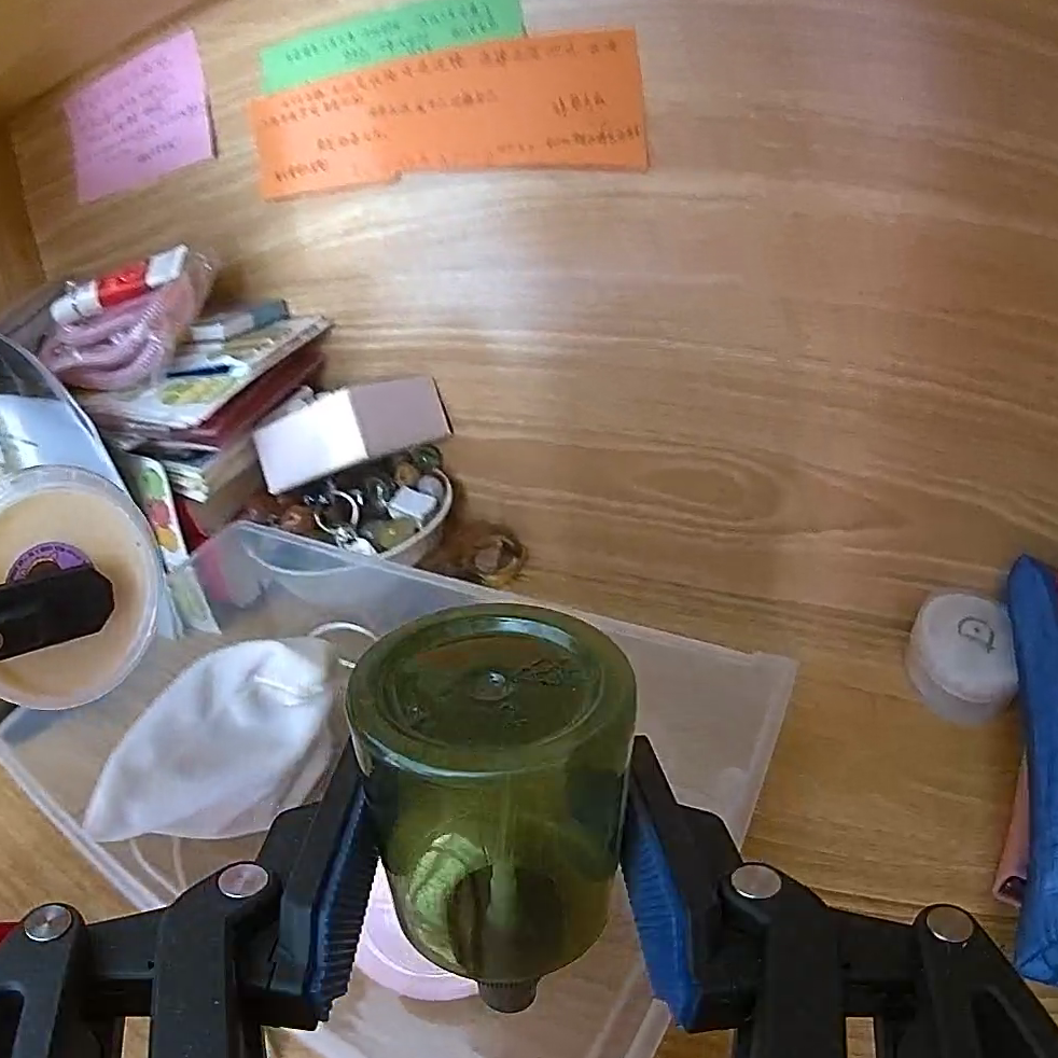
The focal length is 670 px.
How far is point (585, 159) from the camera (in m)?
0.239
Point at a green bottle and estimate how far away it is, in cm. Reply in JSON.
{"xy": [493, 720], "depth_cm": 9.8}
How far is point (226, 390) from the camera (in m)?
0.288
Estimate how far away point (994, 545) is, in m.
0.254
